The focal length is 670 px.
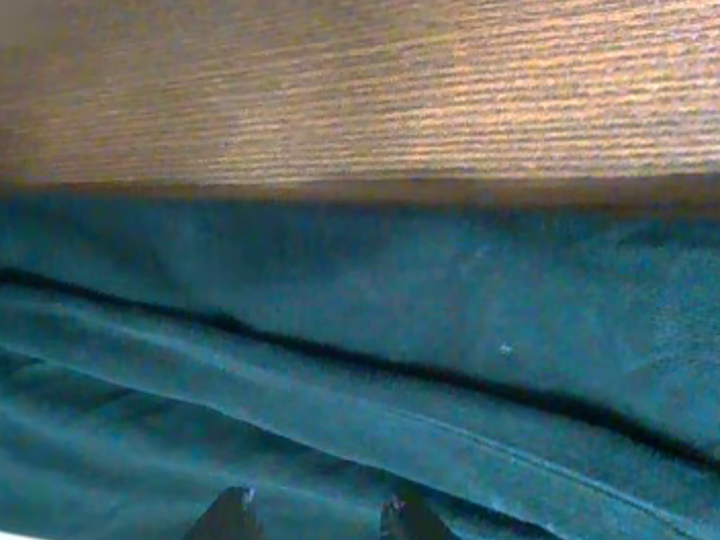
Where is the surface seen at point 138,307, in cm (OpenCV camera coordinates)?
(-7.8, 1.3, 22.8)

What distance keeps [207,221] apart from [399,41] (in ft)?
0.275

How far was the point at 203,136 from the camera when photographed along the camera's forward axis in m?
0.217

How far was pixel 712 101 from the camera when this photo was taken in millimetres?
163

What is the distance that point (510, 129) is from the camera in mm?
181

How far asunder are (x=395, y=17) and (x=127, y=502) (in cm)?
19.7

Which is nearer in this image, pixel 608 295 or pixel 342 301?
pixel 608 295

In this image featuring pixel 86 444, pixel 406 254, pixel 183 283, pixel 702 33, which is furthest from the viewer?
pixel 86 444

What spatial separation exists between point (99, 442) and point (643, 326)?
0.191 meters

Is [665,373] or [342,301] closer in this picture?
[665,373]

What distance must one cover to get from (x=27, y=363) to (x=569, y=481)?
0.204 meters

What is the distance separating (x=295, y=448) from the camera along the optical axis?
21.5 cm

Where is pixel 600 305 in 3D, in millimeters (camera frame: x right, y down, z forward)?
(60, 9, 171)

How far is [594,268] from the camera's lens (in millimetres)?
170

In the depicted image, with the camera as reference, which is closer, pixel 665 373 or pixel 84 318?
pixel 665 373

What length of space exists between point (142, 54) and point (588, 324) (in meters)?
0.165

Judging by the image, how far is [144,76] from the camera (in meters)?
0.223

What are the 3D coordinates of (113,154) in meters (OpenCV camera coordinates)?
(-0.088, -0.041, 0.232)

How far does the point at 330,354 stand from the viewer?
0.672 feet

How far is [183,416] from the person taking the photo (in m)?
0.232

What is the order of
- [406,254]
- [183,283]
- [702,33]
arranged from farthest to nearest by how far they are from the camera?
[183,283] > [406,254] > [702,33]

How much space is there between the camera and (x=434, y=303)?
0.620 ft

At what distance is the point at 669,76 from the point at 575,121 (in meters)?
0.023
